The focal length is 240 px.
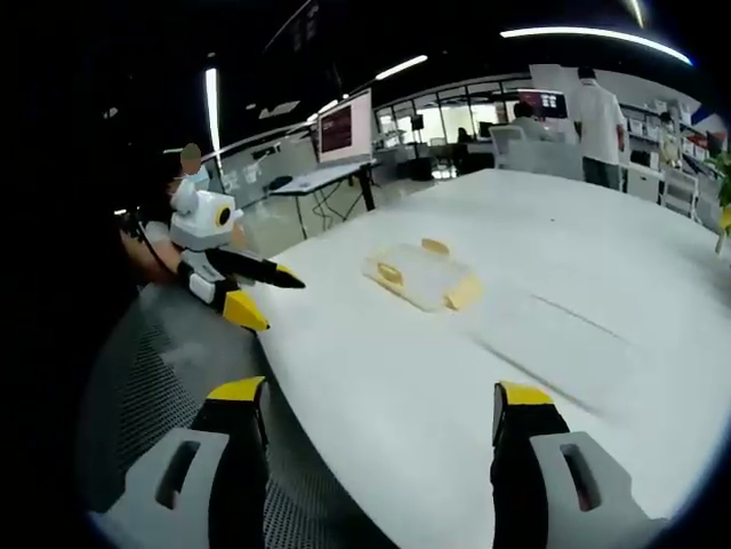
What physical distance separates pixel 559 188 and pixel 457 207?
458 millimetres

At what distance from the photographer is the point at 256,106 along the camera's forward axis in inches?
140.91

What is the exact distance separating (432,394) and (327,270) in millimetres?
318

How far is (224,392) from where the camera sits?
8.4cm

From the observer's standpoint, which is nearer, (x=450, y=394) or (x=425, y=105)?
(x=450, y=394)

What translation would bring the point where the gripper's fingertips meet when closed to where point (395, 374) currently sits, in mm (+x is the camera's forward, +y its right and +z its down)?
(99, 10, 41)

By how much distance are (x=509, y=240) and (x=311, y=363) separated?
0.39 meters

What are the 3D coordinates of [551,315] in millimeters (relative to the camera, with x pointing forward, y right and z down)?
(230, 210, 44)

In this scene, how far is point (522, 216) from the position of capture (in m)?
0.48

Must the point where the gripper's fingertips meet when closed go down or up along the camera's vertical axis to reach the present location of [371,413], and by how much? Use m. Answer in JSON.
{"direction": "down", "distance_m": 0.067}

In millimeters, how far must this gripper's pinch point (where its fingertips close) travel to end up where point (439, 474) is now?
99

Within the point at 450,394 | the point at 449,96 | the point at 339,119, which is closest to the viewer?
the point at 450,394

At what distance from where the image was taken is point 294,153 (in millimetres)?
4499

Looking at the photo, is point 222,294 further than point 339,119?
No

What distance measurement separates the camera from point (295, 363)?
268 millimetres

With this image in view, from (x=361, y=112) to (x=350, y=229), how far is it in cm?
38.8

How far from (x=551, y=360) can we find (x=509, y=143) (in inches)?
55.83

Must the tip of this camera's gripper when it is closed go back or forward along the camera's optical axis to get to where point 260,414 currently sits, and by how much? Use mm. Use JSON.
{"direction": "back", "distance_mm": 47}

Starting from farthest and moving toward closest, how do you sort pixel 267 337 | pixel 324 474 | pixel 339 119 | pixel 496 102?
pixel 496 102 → pixel 339 119 → pixel 267 337 → pixel 324 474

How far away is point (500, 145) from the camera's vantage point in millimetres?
1290

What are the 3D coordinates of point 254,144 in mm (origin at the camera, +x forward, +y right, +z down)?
(4277, -2637, -2926)

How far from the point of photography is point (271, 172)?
444.6cm

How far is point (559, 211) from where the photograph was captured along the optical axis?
472mm

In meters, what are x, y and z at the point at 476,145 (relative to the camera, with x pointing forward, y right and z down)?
(3.829, 1.958, -2.512)

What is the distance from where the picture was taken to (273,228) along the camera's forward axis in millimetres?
3561

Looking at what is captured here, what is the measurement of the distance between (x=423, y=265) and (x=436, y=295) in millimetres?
82

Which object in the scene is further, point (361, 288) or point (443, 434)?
point (361, 288)
